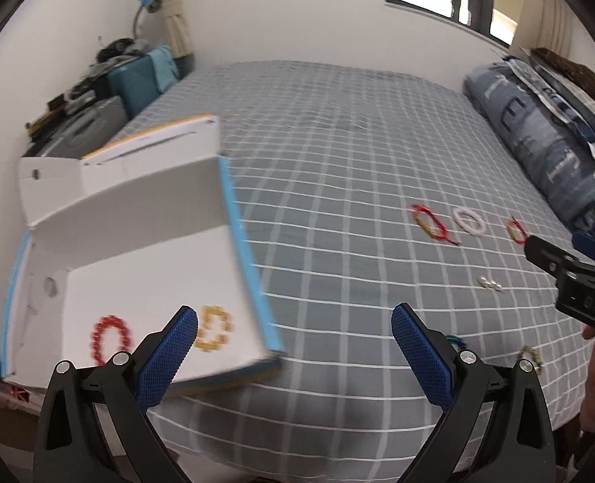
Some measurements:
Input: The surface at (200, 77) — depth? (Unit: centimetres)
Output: ~88.9 centimetres
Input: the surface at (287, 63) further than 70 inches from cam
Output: No
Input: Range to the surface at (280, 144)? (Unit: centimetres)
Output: ~53.1 centimetres
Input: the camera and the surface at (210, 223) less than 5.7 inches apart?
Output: No
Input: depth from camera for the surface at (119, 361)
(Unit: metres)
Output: ~0.059 metres
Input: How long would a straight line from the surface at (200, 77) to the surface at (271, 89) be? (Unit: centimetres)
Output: ~42.7 centimetres
